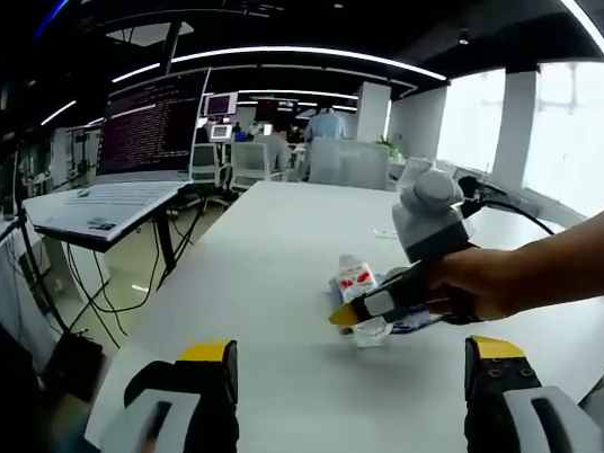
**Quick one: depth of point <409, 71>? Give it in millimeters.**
3954 millimeters from the camera.

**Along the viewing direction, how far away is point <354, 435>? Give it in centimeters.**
Roughly 16.0 centimeters from the viewpoint.

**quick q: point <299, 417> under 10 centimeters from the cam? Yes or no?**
No

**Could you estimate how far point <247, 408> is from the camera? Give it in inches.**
Around 7.4 inches.

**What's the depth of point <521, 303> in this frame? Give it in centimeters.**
12.5 centimeters.

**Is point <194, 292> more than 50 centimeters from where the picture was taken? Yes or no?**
No

